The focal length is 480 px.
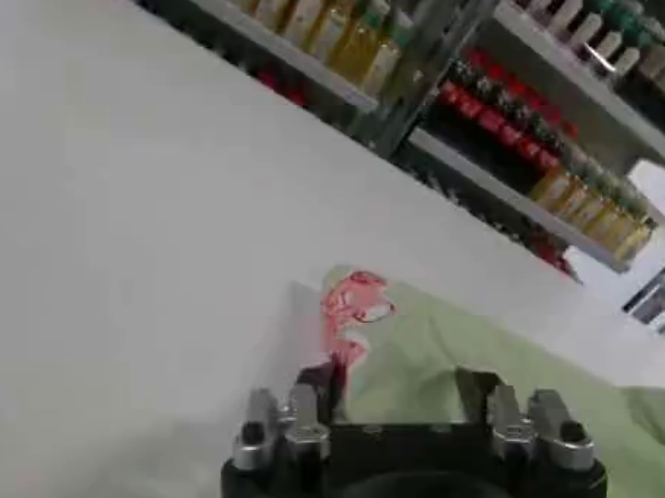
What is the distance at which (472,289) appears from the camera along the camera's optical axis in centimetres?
41.4

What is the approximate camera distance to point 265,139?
0.411 m

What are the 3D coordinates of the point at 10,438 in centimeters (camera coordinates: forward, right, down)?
(13.8, -8.8, 5.3)

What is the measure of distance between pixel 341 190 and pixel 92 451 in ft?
1.010

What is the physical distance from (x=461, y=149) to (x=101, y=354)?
4.091ft

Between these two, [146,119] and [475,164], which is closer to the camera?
[146,119]

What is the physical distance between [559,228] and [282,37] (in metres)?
0.944

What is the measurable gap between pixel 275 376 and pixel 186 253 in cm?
7.7

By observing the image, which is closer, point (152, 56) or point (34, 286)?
point (34, 286)

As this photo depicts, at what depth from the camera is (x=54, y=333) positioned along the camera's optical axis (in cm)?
16.9

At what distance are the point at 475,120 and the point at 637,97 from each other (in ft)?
1.573

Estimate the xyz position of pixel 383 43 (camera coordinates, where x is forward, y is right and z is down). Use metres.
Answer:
(1.187, 0.127, -0.503)

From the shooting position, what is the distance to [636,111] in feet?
4.304

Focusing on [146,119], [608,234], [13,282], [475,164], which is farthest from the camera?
[608,234]

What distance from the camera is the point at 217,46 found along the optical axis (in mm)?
1327

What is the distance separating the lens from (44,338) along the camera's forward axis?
16.6 centimetres

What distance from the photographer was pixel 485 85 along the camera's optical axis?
1.238 m

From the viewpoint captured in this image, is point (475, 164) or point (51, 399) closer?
point (51, 399)

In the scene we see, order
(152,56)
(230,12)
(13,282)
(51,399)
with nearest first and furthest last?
(51,399) < (13,282) < (152,56) < (230,12)

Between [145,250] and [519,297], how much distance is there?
368mm

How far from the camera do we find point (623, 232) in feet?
4.732

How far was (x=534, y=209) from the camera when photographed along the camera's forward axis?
1.370m

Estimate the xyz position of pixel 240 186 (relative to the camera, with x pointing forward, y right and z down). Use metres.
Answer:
(0.325, -0.060, -0.041)
